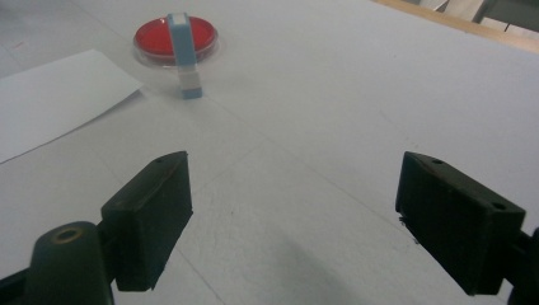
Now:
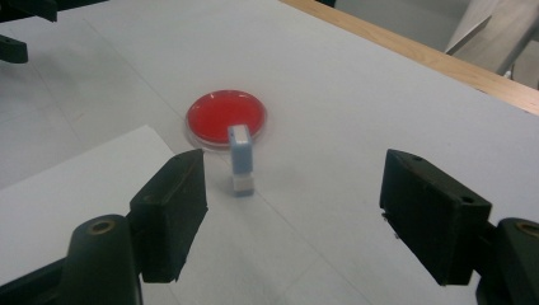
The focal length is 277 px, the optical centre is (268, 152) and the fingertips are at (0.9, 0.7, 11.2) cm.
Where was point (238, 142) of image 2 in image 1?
[176, 23]
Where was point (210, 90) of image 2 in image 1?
[158, 16]
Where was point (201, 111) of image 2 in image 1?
[149, 33]
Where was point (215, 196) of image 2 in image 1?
[163, 100]
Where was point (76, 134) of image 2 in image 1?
[15, 58]
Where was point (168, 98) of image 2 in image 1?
[115, 27]
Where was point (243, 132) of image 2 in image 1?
[182, 15]
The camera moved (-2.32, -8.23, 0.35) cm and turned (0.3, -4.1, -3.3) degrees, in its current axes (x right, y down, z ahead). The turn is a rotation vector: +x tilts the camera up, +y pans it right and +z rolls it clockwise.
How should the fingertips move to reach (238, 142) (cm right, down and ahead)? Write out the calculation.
In image 1: (176, 23)
Lens distortion: small
Without the rotation = (176, 23) rotated by (-0.3, 4.1, 3.3) degrees = (205, 23)
Shift in y = 23 - 142 = -119 px
Pixels from centre = 23 - 152 = -129 px
Depth = (focal length * move down - pixels from centre * move ahead) / shift = (277 * (-8.23) - (-129) * 0.35) / (-119) = (-2279.71 - (-45.15)) / (-119) = -2234.56 / (-119) = 18.8 cm
Right of the camera = (x - centre x) * depth / focal length = (238 - 268) * 18.8 / 277 = -2.0 cm
Down from the camera = (y - centre y) * depth / focal length = (142 - 152) * 18.8 / 277 = -0.7 cm
Offset = (right, down, depth) - fingertips = (-2.0, -0.7, 18.8) - (0.9, 0.7, 11.2) = (-2.9, -1.4, 7.6) cm
Would the fingertips close on that exact spot? no
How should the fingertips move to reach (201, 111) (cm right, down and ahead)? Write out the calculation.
In image 1: (149, 33)
Lens distortion: small
Without the rotation = (149, 33) rotated by (-0.3, 4.1, 3.3) degrees = (179, 32)
Shift in y = 32 - 111 = -79 px
Pixels from centre = 32 - 152 = -120 px
Depth = (focal length * move down - pixels from centre * move ahead) / shift = (277 * (-8.23) - (-120) * 0.35) / (-79) = (-2279.71 - (-42)) / (-79) = -2237.71 / (-79) = 28.3 cm
Right of the camera = (x - centre x) * depth / focal length = (201 - 268) * 28.3 / 277 = -6.8 cm
Down from the camera = (y - centre y) * depth / focal length = (111 - 152) * 28.3 / 277 = -4.2 cm
Offset = (right, down, depth) - fingertips = (-6.8, -4.2, 28.3) - (0.9, 0.7, 11.2) = (-7.7, -4.9, 17.1) cm
Would the fingertips close on that exact spot? no
